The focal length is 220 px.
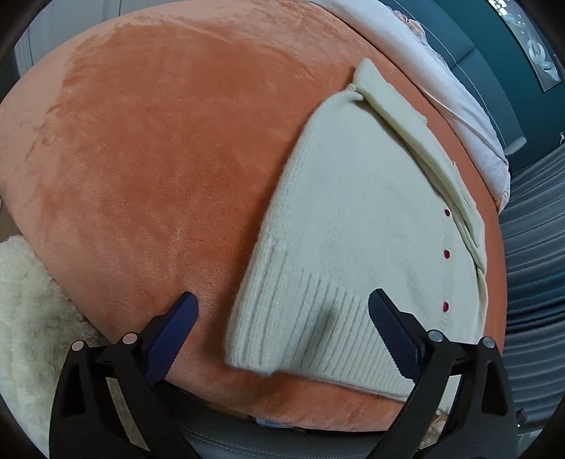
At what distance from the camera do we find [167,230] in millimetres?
108

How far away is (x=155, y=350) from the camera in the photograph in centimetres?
6.2

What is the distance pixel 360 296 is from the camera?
0.14 metres

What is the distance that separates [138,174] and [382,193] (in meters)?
0.20

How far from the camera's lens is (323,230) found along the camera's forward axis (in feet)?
0.47

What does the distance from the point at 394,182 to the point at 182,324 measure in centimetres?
23.4

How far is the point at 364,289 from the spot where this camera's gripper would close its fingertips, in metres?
0.06

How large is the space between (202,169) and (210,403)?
0.483ft

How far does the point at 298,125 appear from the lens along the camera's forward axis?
181 millimetres

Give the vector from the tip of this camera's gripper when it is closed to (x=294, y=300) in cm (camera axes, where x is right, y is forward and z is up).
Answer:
(0.7, -1.3, -0.5)

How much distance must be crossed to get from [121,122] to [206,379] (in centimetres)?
17.3

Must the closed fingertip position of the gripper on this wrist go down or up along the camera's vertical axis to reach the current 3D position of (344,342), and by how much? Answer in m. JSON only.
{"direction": "down", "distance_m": 0.041}

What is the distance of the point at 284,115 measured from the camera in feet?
0.58

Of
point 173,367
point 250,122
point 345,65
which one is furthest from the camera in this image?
point 345,65

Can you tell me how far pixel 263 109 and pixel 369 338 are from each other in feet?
0.67

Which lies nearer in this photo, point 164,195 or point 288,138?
point 164,195

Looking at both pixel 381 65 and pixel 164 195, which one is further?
pixel 381 65

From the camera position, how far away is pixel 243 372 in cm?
10.8

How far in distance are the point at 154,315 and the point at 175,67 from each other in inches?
7.73

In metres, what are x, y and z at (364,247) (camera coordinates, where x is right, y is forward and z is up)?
(0.063, 0.159, -0.013)

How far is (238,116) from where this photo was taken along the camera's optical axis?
151 millimetres

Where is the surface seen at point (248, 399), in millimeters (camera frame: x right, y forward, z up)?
(-22, 105, -107)

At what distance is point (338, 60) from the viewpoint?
0.973 ft

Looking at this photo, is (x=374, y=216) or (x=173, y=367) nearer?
(x=173, y=367)

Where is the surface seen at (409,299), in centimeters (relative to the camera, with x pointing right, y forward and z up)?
(11.8, 17.1, -6.5)

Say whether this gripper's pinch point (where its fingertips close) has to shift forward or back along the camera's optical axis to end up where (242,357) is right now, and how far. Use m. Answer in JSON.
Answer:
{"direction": "back", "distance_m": 0.044}

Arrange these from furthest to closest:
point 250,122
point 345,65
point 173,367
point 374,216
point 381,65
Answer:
point 381,65, point 345,65, point 374,216, point 250,122, point 173,367
